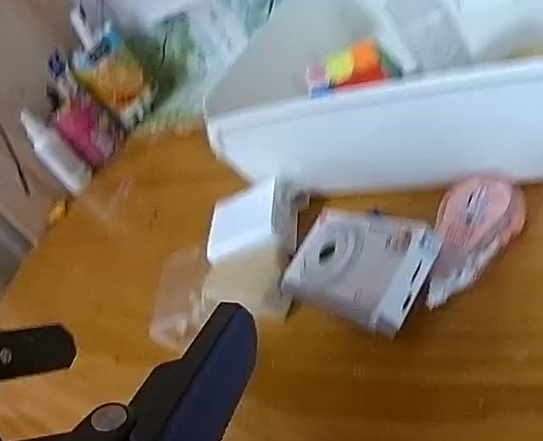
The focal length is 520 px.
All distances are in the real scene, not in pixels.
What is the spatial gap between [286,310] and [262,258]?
36mm

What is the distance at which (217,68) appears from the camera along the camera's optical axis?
675 millimetres

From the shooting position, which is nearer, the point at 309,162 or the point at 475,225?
the point at 475,225

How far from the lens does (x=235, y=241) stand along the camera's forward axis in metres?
0.342

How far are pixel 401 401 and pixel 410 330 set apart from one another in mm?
39

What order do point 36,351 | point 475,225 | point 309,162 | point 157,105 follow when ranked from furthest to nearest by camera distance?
point 157,105, point 309,162, point 475,225, point 36,351

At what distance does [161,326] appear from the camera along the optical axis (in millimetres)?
341

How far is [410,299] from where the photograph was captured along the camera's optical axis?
24.1 centimetres

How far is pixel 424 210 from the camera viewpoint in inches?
11.82

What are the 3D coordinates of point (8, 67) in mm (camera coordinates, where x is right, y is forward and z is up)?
(-378, 634, 190)

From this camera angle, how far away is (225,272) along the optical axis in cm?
33.6

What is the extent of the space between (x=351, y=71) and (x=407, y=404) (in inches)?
8.05

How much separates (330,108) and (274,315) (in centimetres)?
12.6

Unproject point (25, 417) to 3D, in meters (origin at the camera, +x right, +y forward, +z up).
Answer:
(-0.243, 0.428, -0.182)

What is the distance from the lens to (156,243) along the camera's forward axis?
18.42 inches

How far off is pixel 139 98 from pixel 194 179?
258mm

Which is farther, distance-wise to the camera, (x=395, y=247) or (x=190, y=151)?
(x=190, y=151)

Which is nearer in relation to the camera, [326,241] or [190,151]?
[326,241]

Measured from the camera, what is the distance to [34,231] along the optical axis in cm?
67.5

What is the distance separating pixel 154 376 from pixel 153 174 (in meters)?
0.495

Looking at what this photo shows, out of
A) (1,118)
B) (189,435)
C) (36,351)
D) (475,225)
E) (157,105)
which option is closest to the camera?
(189,435)

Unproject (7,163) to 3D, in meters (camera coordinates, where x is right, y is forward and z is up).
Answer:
(-0.366, 0.642, 0.064)

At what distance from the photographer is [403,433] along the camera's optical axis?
221 mm
